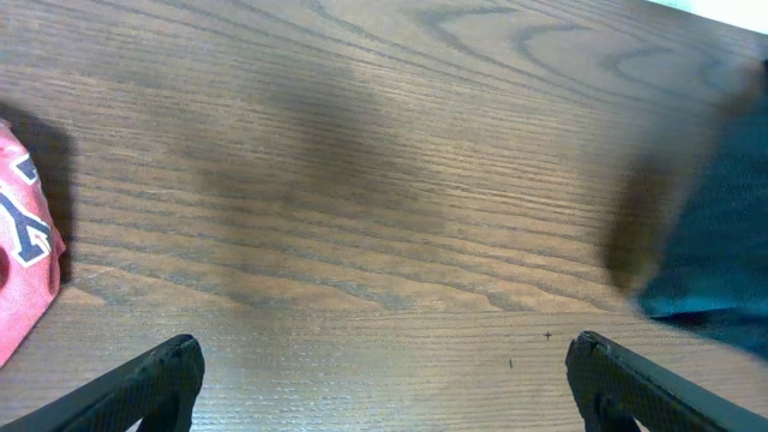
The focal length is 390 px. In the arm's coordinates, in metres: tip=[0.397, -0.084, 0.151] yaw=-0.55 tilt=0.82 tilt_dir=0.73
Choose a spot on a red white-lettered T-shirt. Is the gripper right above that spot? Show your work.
Red white-lettered T-shirt: pixel (30, 238)
Spot straight below the gripper: (307, 348)
Error right in the image ≈ -0.141 m
Error up in the image ≈ 0.048 m
Image right, in the arm's axes = (cos(yaw), sin(yaw)) = (cos(-0.55), sin(-0.55)) = (0.853, -0.523)
Image up, in the arm's axes = (-sin(yaw), cos(yaw)) = (0.523, 0.853)
Move = error right × image right + error up × image up = -0.141 × (0.853, -0.523) + 0.048 × (0.523, 0.853) = (-0.095, 0.115) m
New position = tip + move = (0.397, -0.084) + (-0.095, 0.115) = (0.302, 0.031) m
Distance to move = √((-0.095)² + 0.115²) = 0.149 m
Lined up (within 0.02 m)? 0.149 ≥ 0.02, so no
